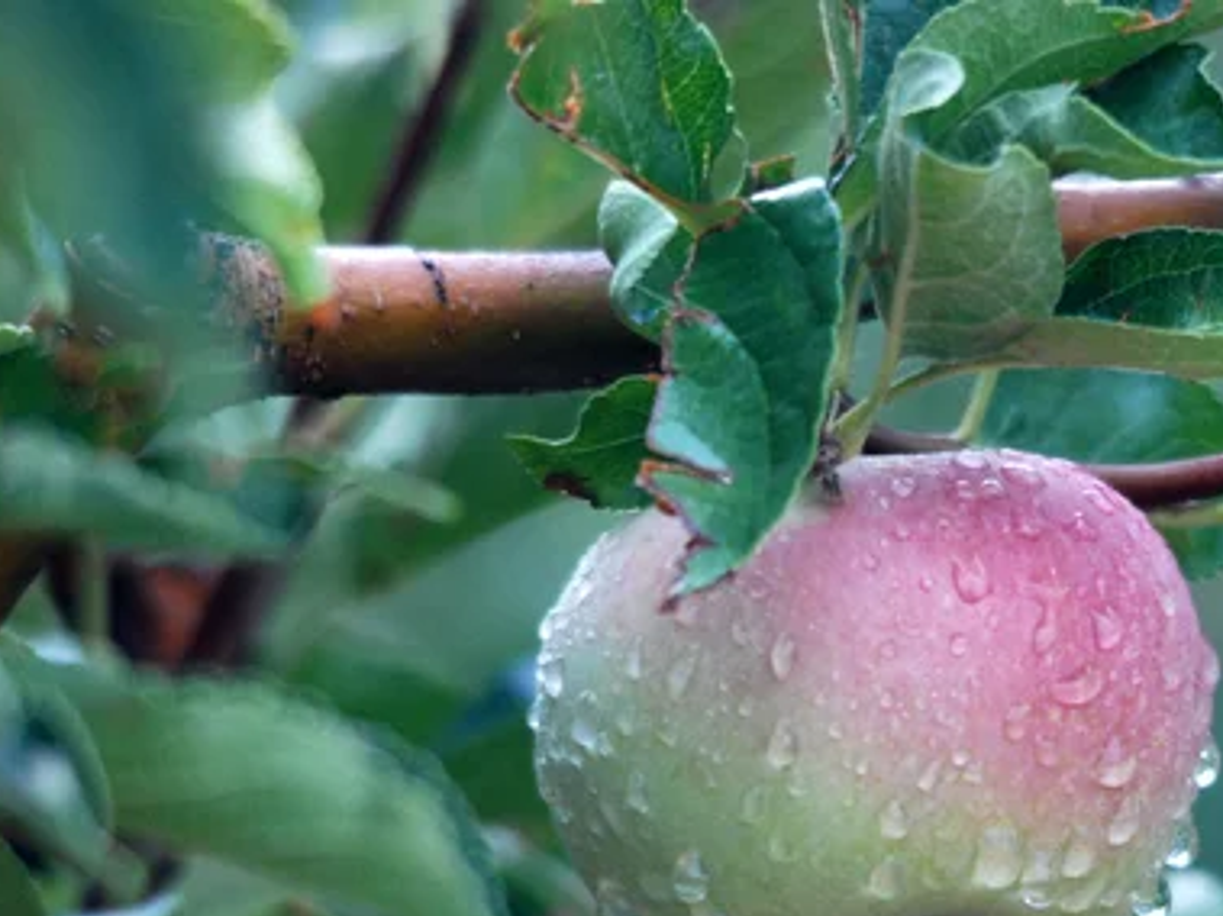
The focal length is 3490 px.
Operator: What is the direct line distance between the fruit on branch at 882,743 and the thick brown branch at 592,346?
a: 139mm
b: 284mm
c: 68mm
d: 34mm
Robot: c
Operator: Guess how far the dark green leaf at 298,807 is from the lens.
a: 82mm
b: 375mm
c: 226mm
d: 136mm
Robot: b
Operator: How do the spot at pixel 947,537 and the spot at pixel 95,20 compare, which is closer to the camera?
a: the spot at pixel 947,537
b: the spot at pixel 95,20
Robot: b
Operator: Tell me how far into the scene the thick brown branch at 592,346 sits, measured from the camera.
a: 700mm
b: 407mm
c: 2065mm
d: 1202mm
Robot: b
Operator: Report the depth value at the fruit on branch at 882,743.
a: 194mm
b: 369mm
c: 705mm
Robot: b
Operator: What's the camera depth reading for the spot at pixel 985,569?
a: 380mm
b: 773mm
Robot: a
Operator: Check whether the distance from the camera to the spot at pixel 579,104 is below 600mm.
a: No
b: Yes
Robot: b
